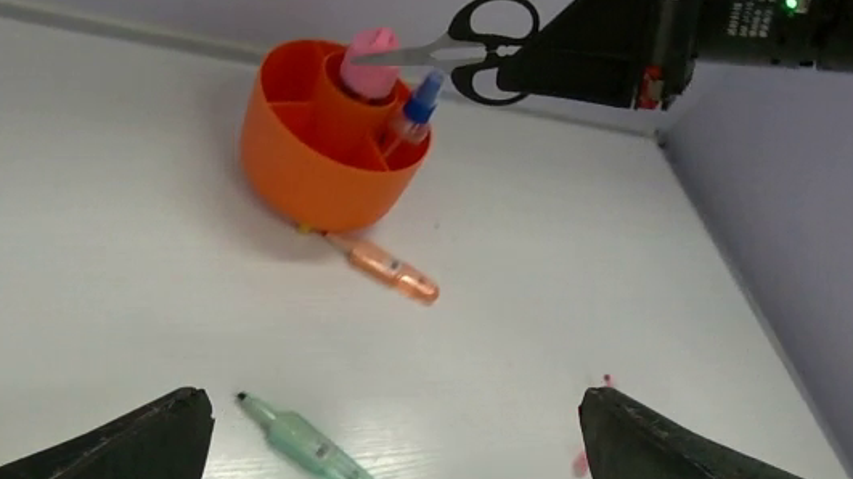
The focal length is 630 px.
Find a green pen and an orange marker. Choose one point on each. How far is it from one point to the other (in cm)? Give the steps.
Green pen: pixel (291, 434), depth ≈ 42.4 cm
Orange marker: pixel (376, 262), depth ≈ 54.0 cm
Difference across the image ≈ 13.8 cm
Depth difference = 54.0 - 42.4 = 11.6 cm
Total distance = sqrt(difference across the image^2 + depth difference^2) = sqrt(13.8^2 + 11.6^2) = 18.0 cm
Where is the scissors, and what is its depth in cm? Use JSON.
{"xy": [463, 69], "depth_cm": 37.1}
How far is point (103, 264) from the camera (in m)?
0.437
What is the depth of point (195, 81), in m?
0.566
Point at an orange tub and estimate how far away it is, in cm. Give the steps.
Location: (312, 161)
Edge pixels: (253, 94), (404, 188)
Apparent size = sqrt((404 - 253)^2 + (188 - 94)^2) = 178 px
Real size ≈ 13.6 cm
Depth = focal length * real size / apparent size = 630 * 13.6 / 178 = 48.1 cm
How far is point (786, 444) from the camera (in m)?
0.700
